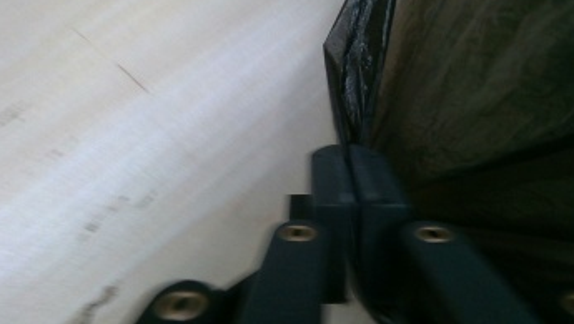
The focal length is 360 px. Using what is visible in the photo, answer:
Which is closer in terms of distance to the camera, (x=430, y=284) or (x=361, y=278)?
(x=430, y=284)

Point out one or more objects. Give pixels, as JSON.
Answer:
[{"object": "black plastic bag", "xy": [533, 68]}]

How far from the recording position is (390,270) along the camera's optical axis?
0.08m

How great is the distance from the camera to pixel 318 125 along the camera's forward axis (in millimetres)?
161

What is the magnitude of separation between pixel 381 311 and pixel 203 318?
4.3 cm

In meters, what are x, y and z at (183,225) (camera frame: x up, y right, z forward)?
(-0.024, -0.039, 0.140)

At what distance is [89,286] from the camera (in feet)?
0.43

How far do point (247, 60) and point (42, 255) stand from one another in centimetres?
11.1

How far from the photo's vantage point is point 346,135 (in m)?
0.13

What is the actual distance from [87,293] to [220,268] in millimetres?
45

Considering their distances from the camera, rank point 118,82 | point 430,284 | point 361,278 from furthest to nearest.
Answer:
point 118,82 → point 361,278 → point 430,284

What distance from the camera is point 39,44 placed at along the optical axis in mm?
162

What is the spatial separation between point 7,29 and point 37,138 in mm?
57

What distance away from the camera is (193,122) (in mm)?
156

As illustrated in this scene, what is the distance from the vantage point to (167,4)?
0.581 ft

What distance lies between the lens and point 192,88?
16.1 centimetres

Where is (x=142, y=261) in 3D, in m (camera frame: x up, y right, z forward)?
(-0.036, -0.052, 0.134)

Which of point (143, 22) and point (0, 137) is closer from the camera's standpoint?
point (0, 137)
